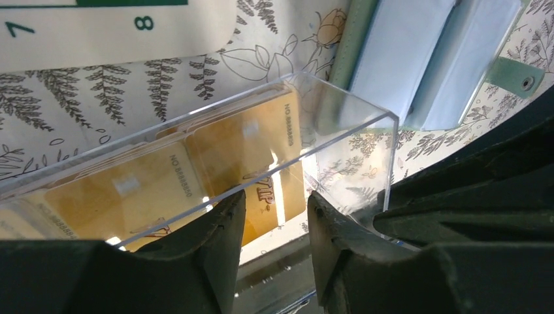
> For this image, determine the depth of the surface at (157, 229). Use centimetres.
13 cm.
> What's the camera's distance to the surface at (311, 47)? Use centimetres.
15 cm.
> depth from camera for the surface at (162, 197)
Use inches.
5 in.
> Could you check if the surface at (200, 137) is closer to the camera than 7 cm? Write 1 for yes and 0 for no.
0
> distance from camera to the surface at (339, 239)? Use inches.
3 in.
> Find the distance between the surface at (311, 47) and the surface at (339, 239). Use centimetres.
10 cm.
